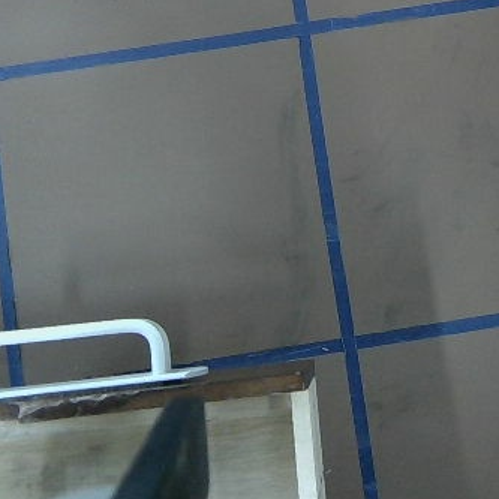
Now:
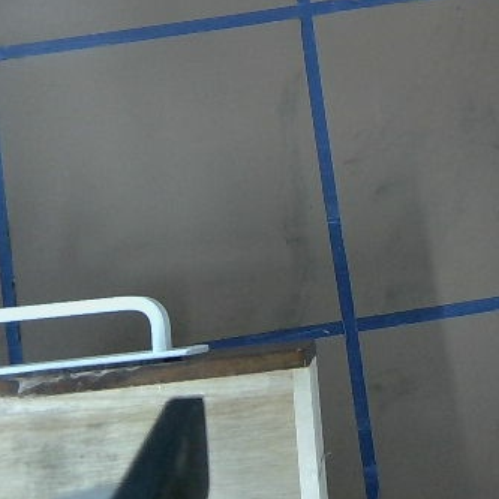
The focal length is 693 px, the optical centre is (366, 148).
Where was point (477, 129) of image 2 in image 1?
[475, 146]
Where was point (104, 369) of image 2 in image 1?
[104, 393]
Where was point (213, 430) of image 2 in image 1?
[213, 452]
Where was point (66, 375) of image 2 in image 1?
[67, 399]
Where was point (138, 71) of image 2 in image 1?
[138, 90]
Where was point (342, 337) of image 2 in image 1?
[341, 355]
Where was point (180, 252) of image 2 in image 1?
[180, 270]
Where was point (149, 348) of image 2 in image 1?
[148, 370]
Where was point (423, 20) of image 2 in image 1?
[421, 38]
